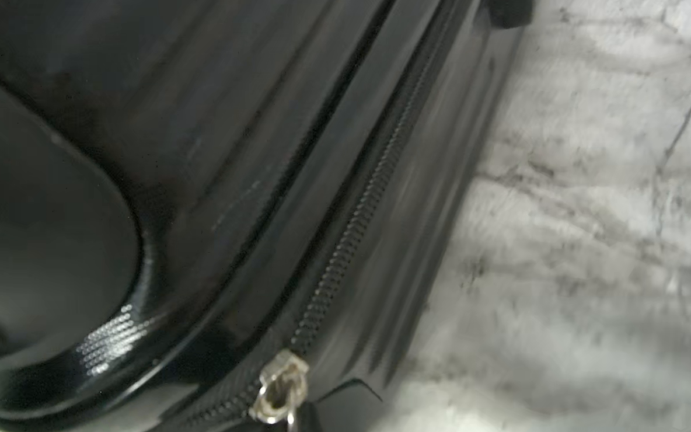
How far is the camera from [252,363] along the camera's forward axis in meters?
0.091

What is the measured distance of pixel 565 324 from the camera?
17.8 cm

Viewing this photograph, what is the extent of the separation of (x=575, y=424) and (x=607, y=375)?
2.1 centimetres

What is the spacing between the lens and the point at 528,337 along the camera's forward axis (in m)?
0.180

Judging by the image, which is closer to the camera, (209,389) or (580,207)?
(209,389)

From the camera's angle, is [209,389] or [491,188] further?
[491,188]

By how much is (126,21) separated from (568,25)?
0.931 ft

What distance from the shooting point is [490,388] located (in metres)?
0.175

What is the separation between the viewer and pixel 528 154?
8.92 inches

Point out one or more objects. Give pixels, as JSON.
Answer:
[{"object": "zipper track", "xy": [358, 229]}]

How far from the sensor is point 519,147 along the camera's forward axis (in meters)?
0.231

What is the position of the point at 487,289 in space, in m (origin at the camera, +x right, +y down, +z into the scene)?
(0.065, 0.032, 0.197)

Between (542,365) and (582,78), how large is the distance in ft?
0.507

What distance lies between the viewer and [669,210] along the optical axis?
0.187 metres

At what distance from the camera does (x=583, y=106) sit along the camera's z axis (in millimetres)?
230

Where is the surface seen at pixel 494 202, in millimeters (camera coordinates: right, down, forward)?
(76, -7, 219)

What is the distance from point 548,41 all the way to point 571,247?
0.138 metres

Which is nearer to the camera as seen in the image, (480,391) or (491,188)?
(480,391)
